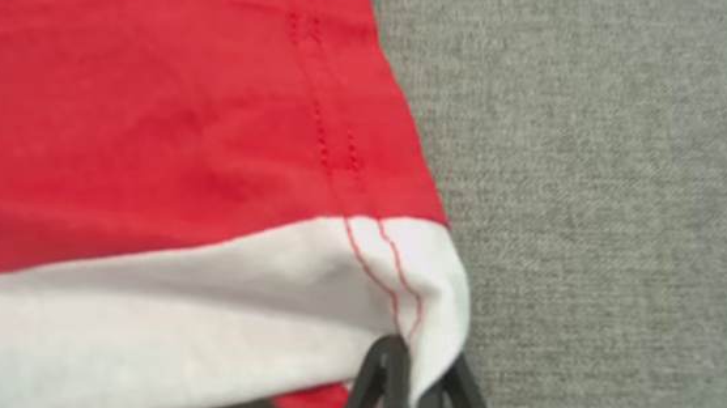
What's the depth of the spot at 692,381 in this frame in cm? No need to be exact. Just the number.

10

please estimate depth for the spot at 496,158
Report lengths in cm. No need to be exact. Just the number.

13

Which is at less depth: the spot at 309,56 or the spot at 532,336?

spot at 532,336

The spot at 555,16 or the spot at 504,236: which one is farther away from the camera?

spot at 555,16

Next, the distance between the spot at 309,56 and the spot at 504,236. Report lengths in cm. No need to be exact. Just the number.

6

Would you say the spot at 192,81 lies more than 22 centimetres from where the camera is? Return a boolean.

false

